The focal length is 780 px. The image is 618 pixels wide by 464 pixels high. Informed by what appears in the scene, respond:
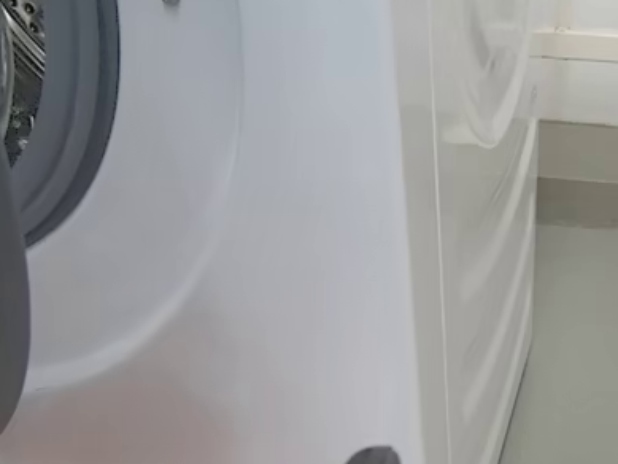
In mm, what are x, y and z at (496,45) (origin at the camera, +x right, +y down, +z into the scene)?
(120, -122, 533)

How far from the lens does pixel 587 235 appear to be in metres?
1.18

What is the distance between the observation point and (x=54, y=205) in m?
0.46

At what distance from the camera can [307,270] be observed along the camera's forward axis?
39.7cm

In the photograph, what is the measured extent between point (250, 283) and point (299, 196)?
5.8cm

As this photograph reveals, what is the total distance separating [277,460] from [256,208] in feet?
0.52

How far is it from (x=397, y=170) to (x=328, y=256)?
0.06 m

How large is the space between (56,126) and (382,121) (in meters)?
0.17

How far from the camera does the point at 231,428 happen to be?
0.46 m

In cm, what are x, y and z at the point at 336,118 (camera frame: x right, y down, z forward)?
(1.2, -4.7, 35.7)

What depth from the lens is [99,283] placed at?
47.2 cm

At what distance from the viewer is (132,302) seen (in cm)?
46.6

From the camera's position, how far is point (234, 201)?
39.5 centimetres

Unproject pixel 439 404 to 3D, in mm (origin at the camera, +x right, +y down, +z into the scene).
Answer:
(70, 97, 443)

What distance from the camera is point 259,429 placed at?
456 mm

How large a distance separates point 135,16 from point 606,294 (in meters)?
0.78

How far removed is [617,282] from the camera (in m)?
1.03
